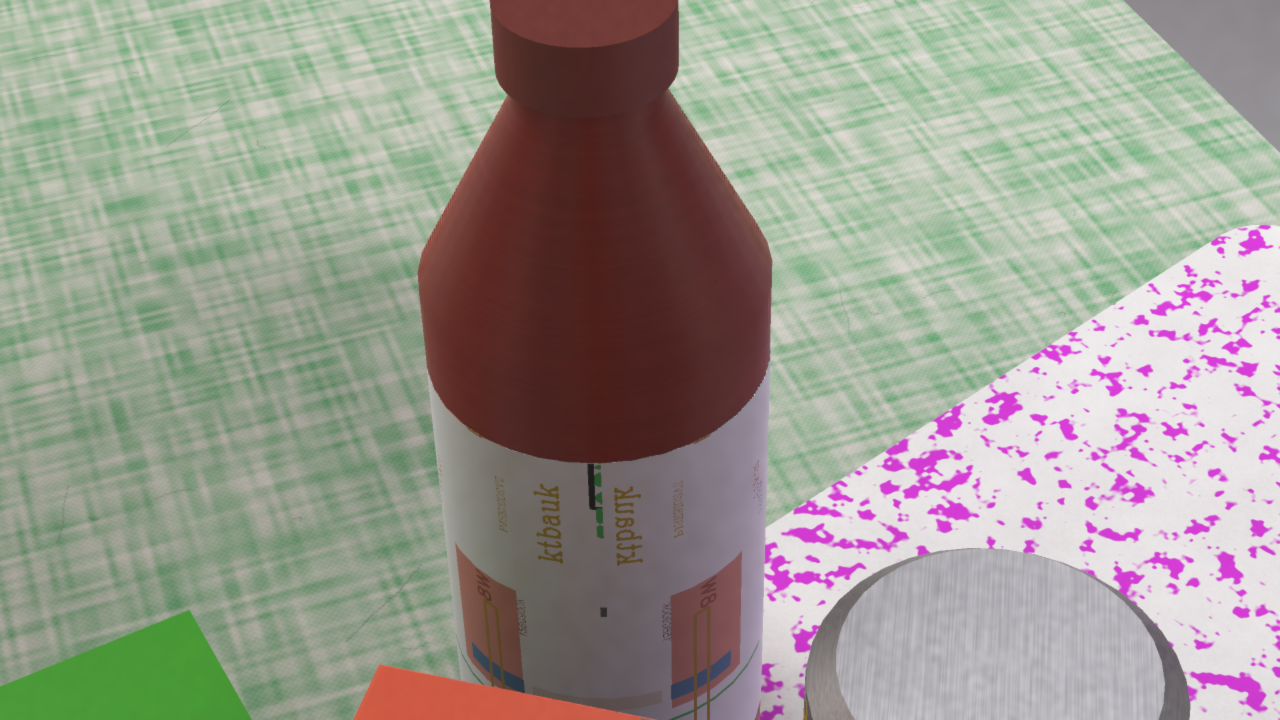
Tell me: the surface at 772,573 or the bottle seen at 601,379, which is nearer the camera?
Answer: the bottle seen at 601,379
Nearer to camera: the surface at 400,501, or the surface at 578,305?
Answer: the surface at 578,305
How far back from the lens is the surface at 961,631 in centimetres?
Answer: 30.7cm
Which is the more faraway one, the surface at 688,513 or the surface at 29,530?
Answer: the surface at 29,530
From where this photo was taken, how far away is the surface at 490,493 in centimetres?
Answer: 38.5cm
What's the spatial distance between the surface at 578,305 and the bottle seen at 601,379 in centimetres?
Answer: 1.3cm
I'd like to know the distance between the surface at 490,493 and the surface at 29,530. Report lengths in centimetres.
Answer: 17.5cm
